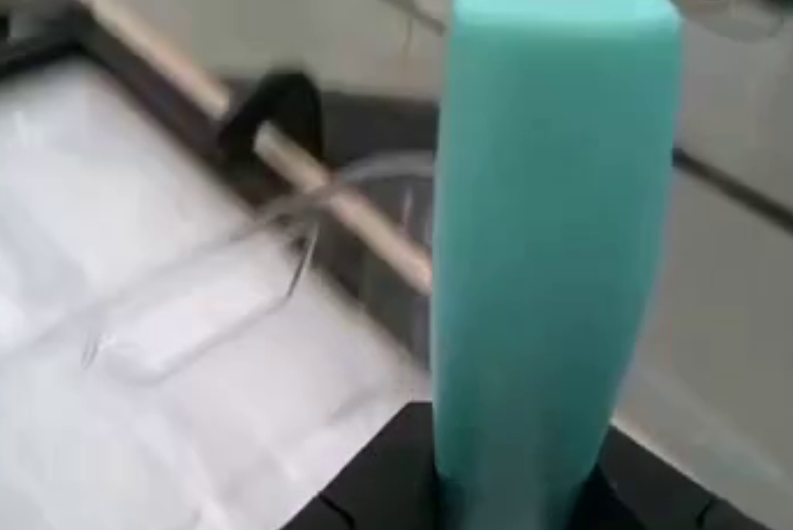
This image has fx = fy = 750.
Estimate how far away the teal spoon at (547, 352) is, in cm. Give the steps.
Actual size ≈ 1.9 cm
Edge pixels: (430, 340), (630, 361)
Size in pixels = sqrt((630 - 430)^2 + (361 - 340)^2) = 201 px
Distance = focal length * actual size / size in pixels = 750 * 1.9 / 201 = 7.1 cm
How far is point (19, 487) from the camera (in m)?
0.283
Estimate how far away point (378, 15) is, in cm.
220.5
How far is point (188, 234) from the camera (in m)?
0.372
